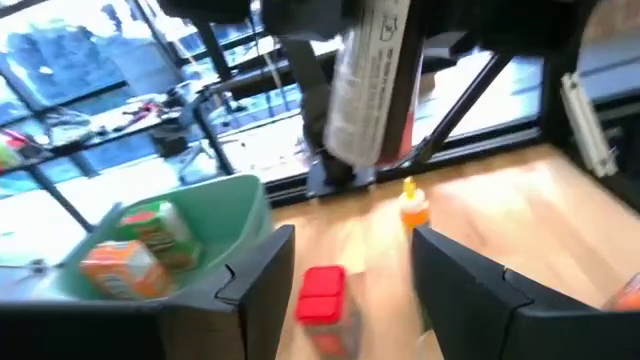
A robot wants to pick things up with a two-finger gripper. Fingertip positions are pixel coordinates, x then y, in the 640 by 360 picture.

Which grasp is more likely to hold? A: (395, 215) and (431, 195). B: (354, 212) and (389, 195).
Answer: A

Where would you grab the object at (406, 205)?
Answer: [[395, 196], [434, 215]]

